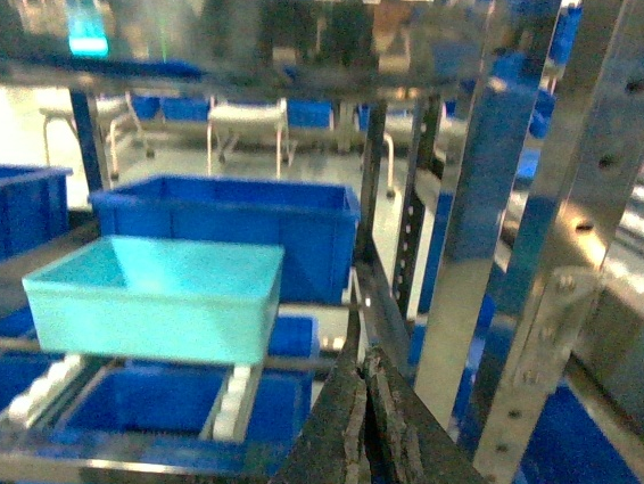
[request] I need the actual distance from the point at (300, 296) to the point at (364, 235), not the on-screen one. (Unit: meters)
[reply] 0.228
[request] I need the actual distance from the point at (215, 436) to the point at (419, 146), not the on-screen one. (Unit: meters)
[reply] 0.700
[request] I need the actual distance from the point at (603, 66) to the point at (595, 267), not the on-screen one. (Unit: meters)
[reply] 0.145
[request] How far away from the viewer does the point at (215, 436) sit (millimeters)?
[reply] 488
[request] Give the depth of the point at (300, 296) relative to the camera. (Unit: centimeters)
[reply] 84.8
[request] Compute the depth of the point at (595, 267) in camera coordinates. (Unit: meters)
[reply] 0.344
